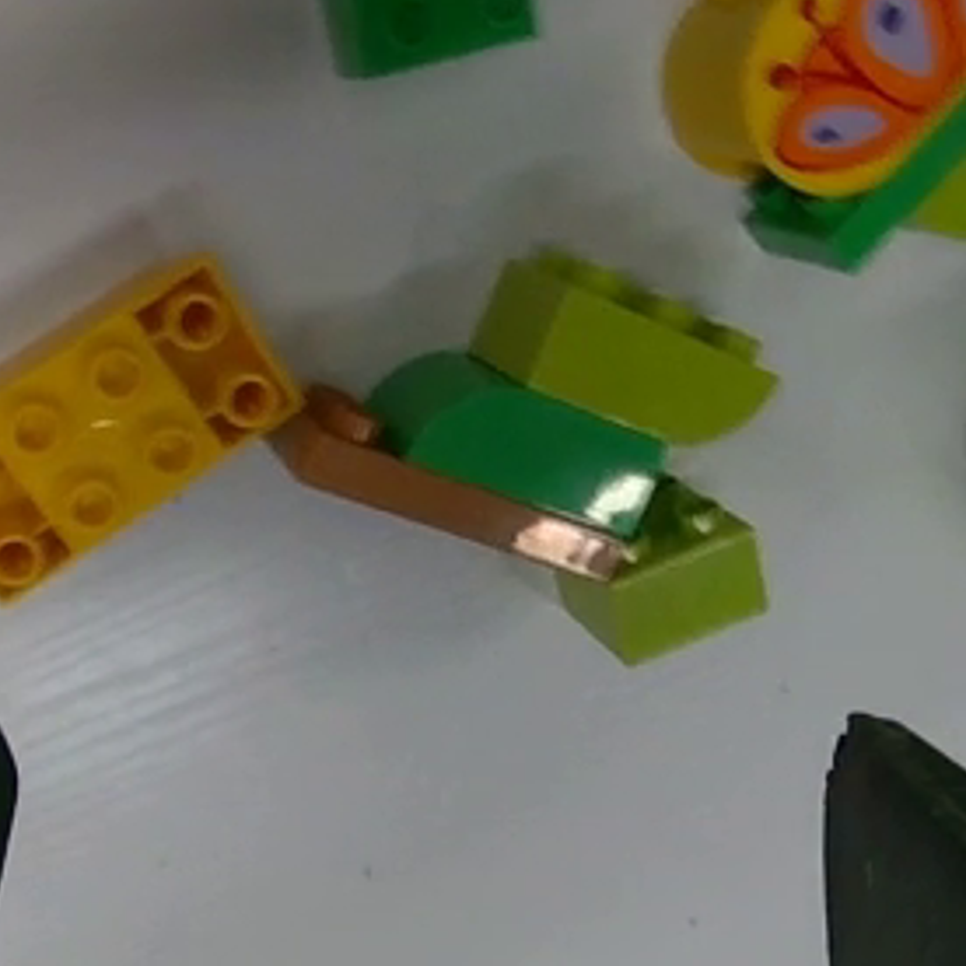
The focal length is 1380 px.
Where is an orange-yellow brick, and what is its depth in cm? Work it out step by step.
Location: (89, 428)
Edge pixels: (40, 343), (149, 510)
Size in the image = sqrt((149 - 40)^2 + (510 - 343)^2) = 199 px
Actual size ≈ 3.3 cm
Distance = focal length * actual size / size in the image = 1380 * 3.3 / 199 = 22.9 cm
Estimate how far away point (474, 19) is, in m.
0.227
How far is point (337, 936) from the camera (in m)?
0.308
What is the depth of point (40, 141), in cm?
23.0
